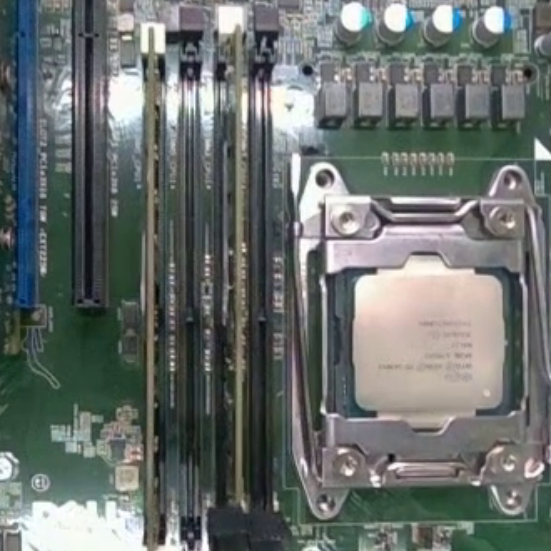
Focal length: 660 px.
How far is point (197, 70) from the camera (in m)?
0.19
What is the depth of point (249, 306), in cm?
19.1
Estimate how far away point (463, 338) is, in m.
0.19
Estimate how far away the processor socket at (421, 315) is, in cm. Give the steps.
Physical size: about 8.3 cm
Opposite edges: (419, 197), (424, 486)
Apparent size = sqrt((424 - 419)^2 + (486 - 197)^2) = 289 px
Depth = focal length * physical size / apparent size = 660 * 8.3 / 289 = 19.0 cm
